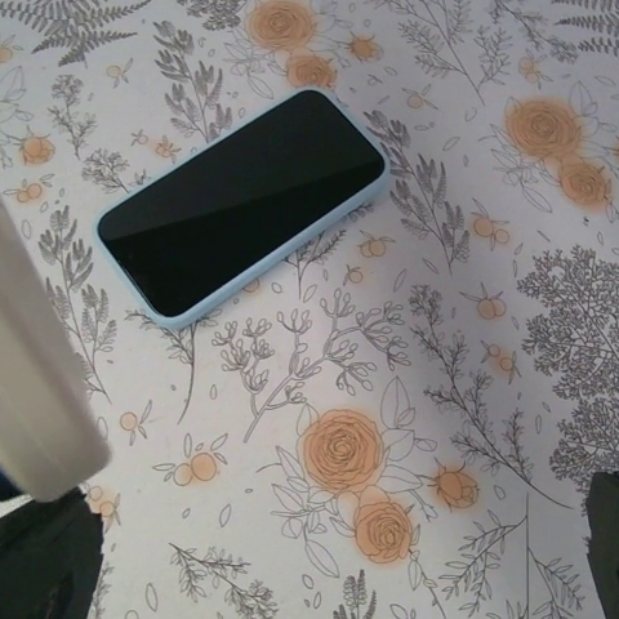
<question>Relative to my fingertips, how far to the side is the phone case located at 179,321? Use a full sentence.</question>
<answer>In the left-right direction, the phone case located at 179,321 is displaced from the claw by 8.2 centimeters left.</answer>
<question>How far in front of the end effector tip, along its axis, is the phone case located at 179,321? Use a full sentence.</question>
<answer>For the fingertips to be even with the phone case located at 179,321, the arm must advance 16.8 centimeters.</answer>
